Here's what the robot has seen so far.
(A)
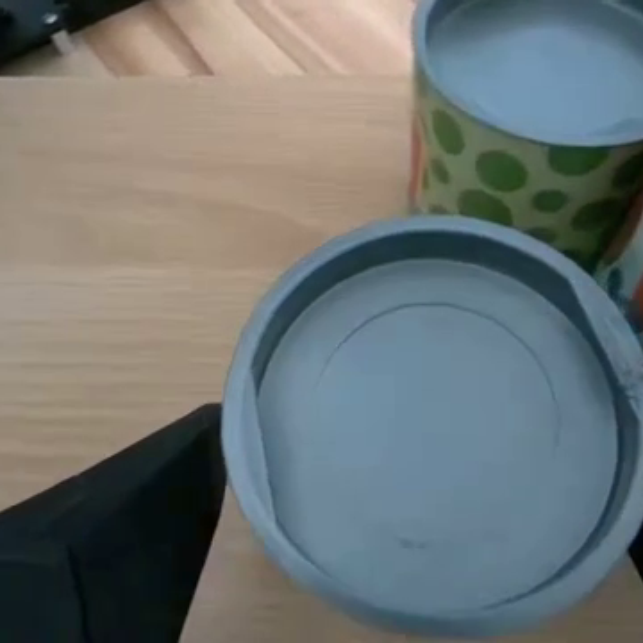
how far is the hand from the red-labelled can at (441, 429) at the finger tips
19 millimeters.
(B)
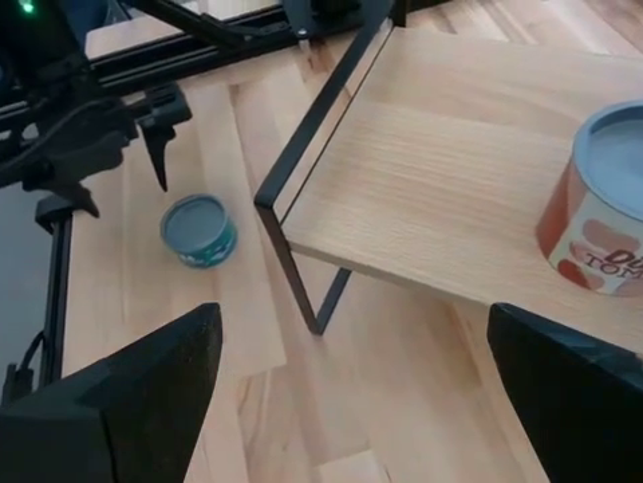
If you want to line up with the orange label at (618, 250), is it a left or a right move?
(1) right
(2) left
1
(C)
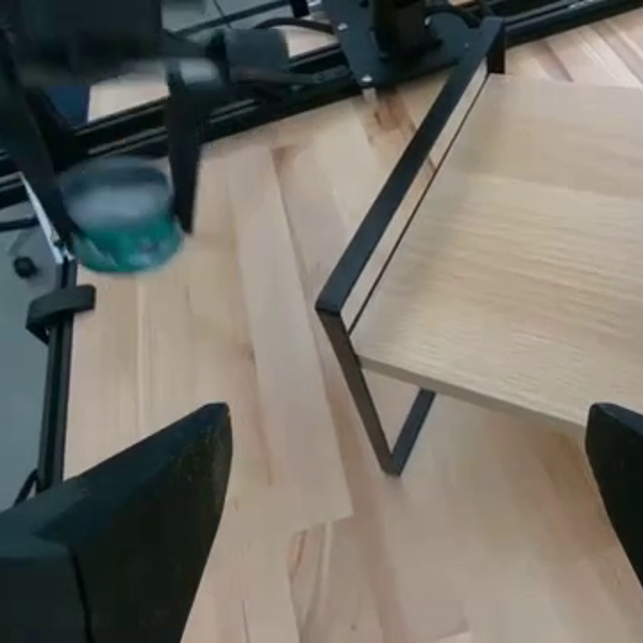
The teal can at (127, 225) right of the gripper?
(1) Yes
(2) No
2
